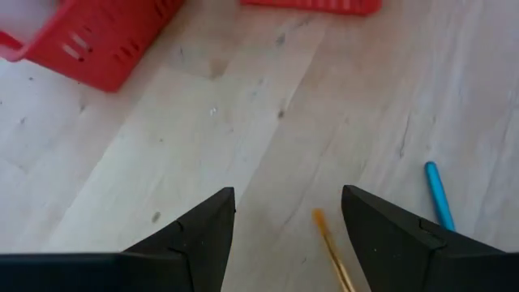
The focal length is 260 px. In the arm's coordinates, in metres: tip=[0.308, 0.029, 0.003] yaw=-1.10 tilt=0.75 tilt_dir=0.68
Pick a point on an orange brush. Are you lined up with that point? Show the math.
Orange brush: pixel (332, 251)
Spot straight below the gripper: (290, 202)
Error right in the image ≈ 0.018 m
Error up in the image ≈ -0.022 m
Image right, in the arm's axes = (cos(yaw), sin(yaw)) = (cos(-1.10), sin(-1.10)) = (0.454, -0.891)
Image up, in the arm's axes = (-sin(yaw), cos(yaw)) = (0.891, 0.454)
Move = error right × image right + error up × image up = 0.018 × (0.454, -0.891) + (-0.022) × (0.891, 0.454) = (-0.011, -0.026) m
Target = tip + move = (0.308, 0.029) + (-0.011, -0.026) = (0.297, 0.003) m
Length of the move = √((-0.011)² + (-0.026)²) = 0.028 m
Lined up (within 0.02 m)? 0.028 ≥ 0.02, so no
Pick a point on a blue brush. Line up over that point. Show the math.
Blue brush: pixel (439, 195)
Spot straight below the gripper: (290, 202)
Error right in the image ≈ 0.063 m
Error up in the image ≈ 0.000 m
Image right, in the arm's axes = (cos(yaw), sin(yaw)) = (cos(-1.10), sin(-1.10)) = (0.454, -0.891)
Image up, in the arm's axes = (-sin(yaw), cos(yaw)) = (0.891, 0.454)
Move = error right × image right + error up × image up = 0.063 × (0.454, -0.891) + 0.000 × (0.891, 0.454) = (0.029, -0.056) m
Target = tip + move = (0.308, 0.029) + (0.029, -0.056) = (0.337, -0.027) m
Length of the move = √(0.029² + (-0.056)²) = 0.063 m
Already lined up (within 0.02 m)? 0.063 ≥ 0.02, so no
